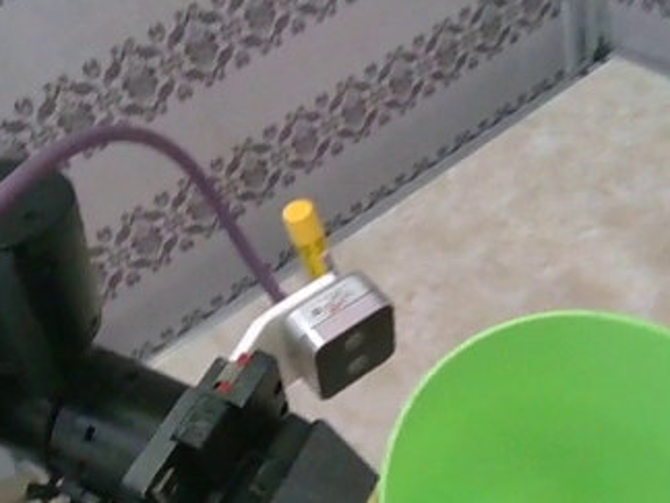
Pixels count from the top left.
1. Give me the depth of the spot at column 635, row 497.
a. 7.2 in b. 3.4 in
a. 7.2 in
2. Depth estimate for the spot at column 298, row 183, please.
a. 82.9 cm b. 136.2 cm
a. 82.9 cm
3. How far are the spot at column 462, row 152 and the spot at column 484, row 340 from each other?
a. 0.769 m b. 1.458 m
a. 0.769 m
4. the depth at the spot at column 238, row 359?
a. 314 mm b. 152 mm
a. 314 mm
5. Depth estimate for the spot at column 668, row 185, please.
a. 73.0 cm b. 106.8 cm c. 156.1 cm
a. 73.0 cm
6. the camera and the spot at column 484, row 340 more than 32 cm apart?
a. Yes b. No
b. No
